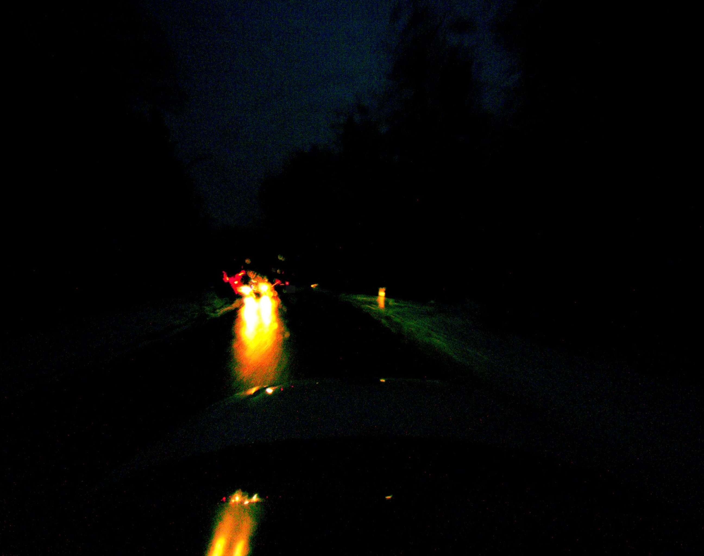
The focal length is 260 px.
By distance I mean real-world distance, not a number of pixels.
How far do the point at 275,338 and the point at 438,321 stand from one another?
641cm

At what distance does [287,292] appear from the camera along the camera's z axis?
2882 centimetres

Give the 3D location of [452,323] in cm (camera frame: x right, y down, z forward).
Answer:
(377, 183, 1040)

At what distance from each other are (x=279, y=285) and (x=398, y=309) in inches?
732

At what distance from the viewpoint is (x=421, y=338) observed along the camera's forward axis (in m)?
6.45

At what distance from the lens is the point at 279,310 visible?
44.8 feet

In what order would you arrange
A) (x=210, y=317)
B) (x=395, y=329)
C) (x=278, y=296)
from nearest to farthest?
(x=395, y=329) < (x=210, y=317) < (x=278, y=296)

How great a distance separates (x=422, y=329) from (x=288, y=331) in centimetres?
404

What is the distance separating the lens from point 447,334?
7900mm

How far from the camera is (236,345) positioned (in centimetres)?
659

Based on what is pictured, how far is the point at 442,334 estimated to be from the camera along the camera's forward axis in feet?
24.3

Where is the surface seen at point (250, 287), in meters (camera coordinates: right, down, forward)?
(-10.53, 1.09, 26.06)

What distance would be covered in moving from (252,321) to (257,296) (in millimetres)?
16674

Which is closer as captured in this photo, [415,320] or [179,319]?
[415,320]

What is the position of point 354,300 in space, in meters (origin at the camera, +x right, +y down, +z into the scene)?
(-0.15, 1.48, 16.20)

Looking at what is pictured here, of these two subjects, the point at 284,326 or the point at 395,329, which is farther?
the point at 284,326

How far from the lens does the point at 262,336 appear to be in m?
7.41

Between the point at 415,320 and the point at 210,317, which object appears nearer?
the point at 415,320

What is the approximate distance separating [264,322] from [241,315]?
3.05 m

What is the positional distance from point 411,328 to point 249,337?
463 centimetres

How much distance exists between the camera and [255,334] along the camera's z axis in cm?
776

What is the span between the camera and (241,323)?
395 inches

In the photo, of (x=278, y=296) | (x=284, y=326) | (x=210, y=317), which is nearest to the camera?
(x=284, y=326)
